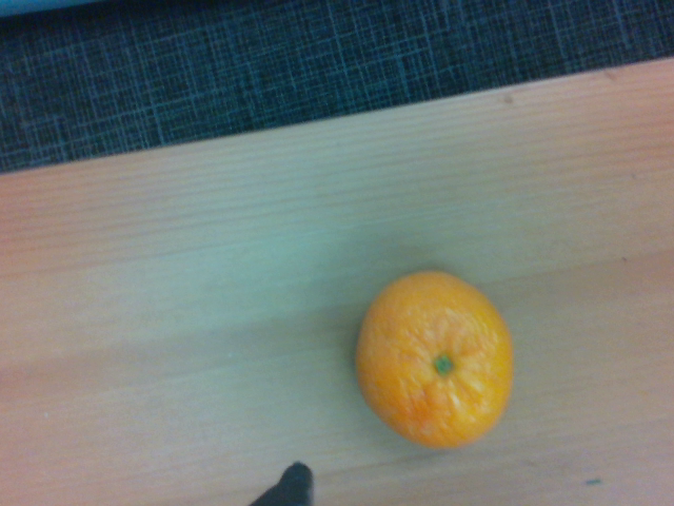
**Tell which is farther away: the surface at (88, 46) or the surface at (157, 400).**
surface at (88, 46)

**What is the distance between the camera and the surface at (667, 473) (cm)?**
21.4

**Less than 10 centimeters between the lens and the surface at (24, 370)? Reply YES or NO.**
NO

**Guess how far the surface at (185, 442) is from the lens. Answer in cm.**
21.6

